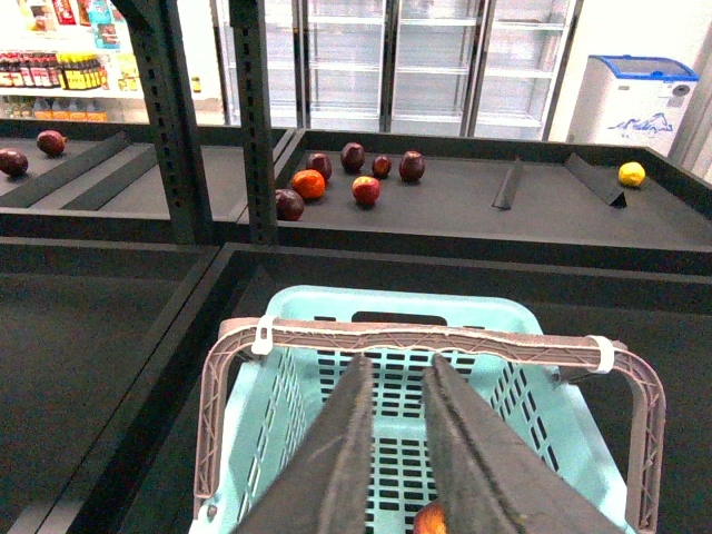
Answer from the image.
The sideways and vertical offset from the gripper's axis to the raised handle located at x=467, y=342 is 2.3in to the right and 3.8in down.
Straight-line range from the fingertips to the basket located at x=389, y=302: 15.0in.
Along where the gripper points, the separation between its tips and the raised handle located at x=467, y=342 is 5.0in.
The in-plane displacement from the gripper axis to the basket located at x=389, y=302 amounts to 1.1in to the right and 7.8in down.
